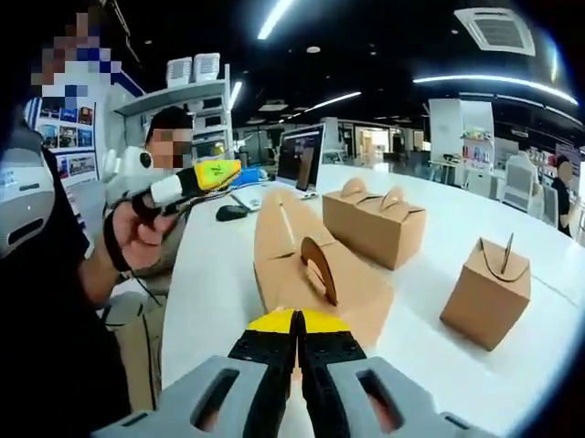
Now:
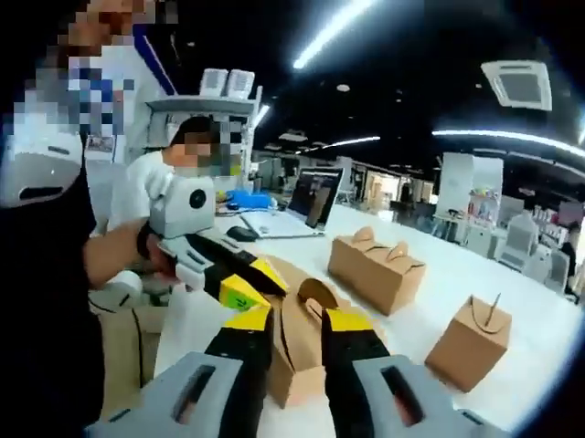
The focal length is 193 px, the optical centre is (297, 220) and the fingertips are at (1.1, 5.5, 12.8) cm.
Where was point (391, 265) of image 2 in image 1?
[387, 213]
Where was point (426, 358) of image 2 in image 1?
[442, 311]
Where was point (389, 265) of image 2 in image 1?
[384, 214]
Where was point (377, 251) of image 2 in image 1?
[370, 201]
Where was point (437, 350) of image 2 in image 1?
[452, 303]
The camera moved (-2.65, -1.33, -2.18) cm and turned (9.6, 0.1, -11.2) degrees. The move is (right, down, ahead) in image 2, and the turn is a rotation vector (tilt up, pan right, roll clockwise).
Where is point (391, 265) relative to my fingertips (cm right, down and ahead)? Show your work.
In image 1: (387, 213)
Lens distortion: small
Corrected for the turn = (387, 213) rotated by (-9.6, -0.1, 11.2) degrees = (384, 263)
Parallax in x = 384 − 391 = -7 px, too small to triangulate
Depth ≈ 29.1 cm
Right of the camera ≈ 15.9 cm
Down from the camera ≈ 7.5 cm
Offset = (right, down, depth) − fingertips = (15.9, 7.5, 29.1) − (1.1, 5.5, 12.8) = (14.8, 2.0, 16.3) cm
Is that point where the fingertips would close? no
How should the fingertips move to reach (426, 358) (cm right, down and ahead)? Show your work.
In image 1: (442, 311)
Lens distortion: too large to triangulate
Depth ≈ 16.4 cm
Right of the camera ≈ 17.4 cm
Down from the camera ≈ 18.6 cm
Offset = (right, down, depth) − fingertips = (17.4, 18.6, 16.4) − (1.1, 5.5, 12.8) = (16.3, 13.1, 3.6) cm
Is that point where the fingertips would close? no
